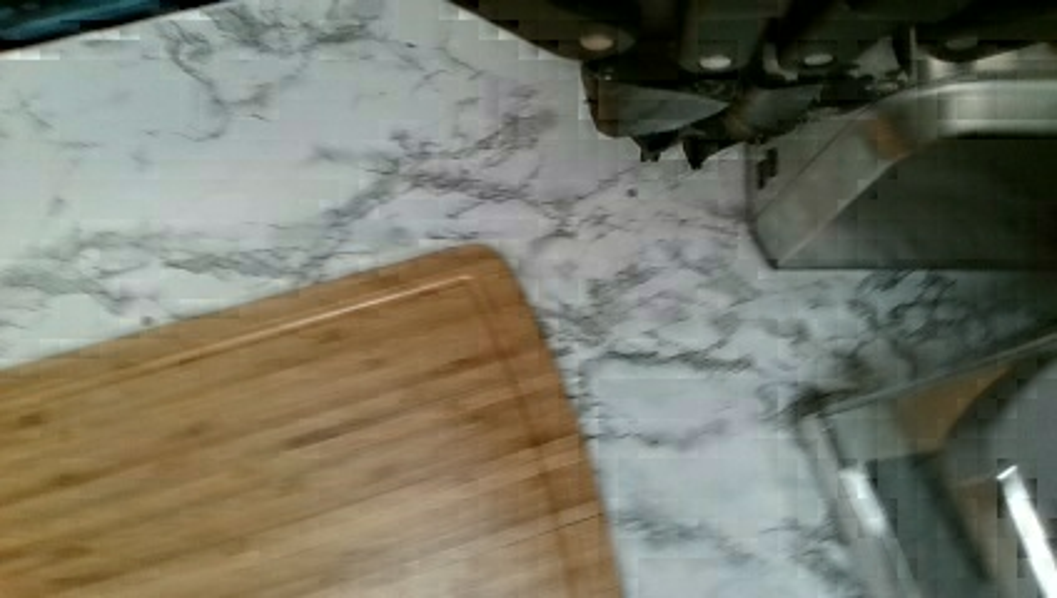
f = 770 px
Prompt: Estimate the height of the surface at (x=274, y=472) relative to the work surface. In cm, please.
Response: 1.8

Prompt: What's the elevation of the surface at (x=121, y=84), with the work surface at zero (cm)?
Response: 0.0

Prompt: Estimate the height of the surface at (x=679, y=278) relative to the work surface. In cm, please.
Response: 0.0

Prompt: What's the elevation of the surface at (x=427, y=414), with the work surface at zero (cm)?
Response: 1.8

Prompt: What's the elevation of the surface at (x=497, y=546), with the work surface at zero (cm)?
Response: 1.5

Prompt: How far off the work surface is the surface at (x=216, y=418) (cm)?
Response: 1.8

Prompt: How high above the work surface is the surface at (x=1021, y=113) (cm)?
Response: 18.3

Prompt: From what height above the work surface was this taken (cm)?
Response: 44.1

